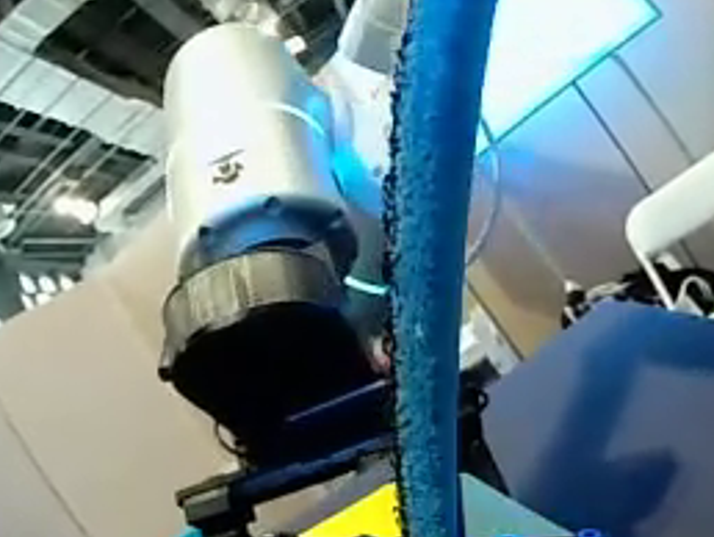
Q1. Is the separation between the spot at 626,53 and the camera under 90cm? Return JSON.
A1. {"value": false}

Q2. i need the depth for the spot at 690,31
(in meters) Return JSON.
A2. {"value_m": 1.964}

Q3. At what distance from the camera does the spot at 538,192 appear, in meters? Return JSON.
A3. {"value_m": 2.139}

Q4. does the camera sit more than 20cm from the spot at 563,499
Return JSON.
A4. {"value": true}

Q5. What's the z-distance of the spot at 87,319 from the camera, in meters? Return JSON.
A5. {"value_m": 2.640}

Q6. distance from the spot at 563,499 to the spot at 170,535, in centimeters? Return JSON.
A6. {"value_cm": 241.4}

